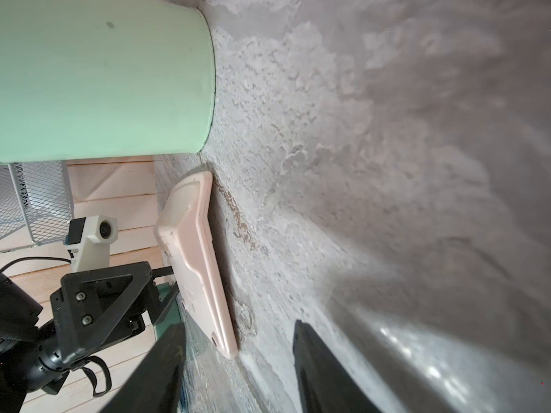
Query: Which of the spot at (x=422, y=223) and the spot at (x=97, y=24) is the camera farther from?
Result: The more distant is the spot at (x=97, y=24).
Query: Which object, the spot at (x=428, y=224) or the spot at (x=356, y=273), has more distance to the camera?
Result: The spot at (x=356, y=273) lies farther out.
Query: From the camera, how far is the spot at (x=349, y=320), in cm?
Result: 9.6 cm.
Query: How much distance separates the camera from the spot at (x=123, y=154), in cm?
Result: Approximately 15.7 cm.
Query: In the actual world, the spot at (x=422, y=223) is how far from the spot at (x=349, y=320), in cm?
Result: Looks like 4.6 cm.
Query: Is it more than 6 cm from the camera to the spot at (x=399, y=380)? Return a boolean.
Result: true
